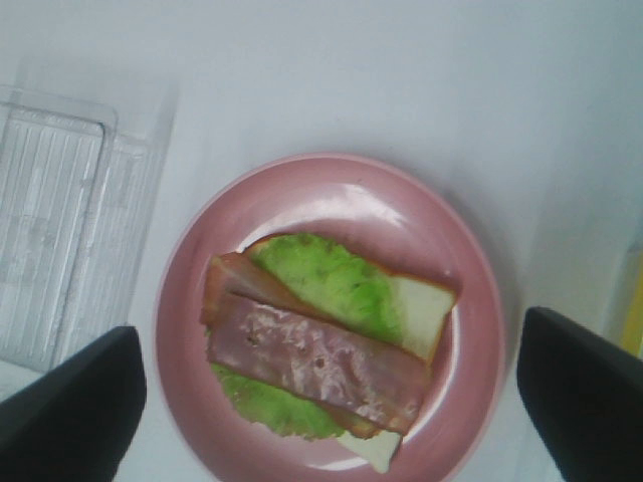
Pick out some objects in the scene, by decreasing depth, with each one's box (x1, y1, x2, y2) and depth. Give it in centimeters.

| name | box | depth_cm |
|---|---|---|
| clear plastic container | [0, 86, 167, 373] | 35.3 |
| pink plate | [156, 154, 504, 482] | 30.2 |
| green lettuce leaf | [212, 233, 402, 440] | 28.7 |
| ham slice | [208, 292, 428, 434] | 28.4 |
| white bread slice | [337, 275, 456, 473] | 28.0 |
| yellow object | [621, 252, 643, 356] | 26.3 |

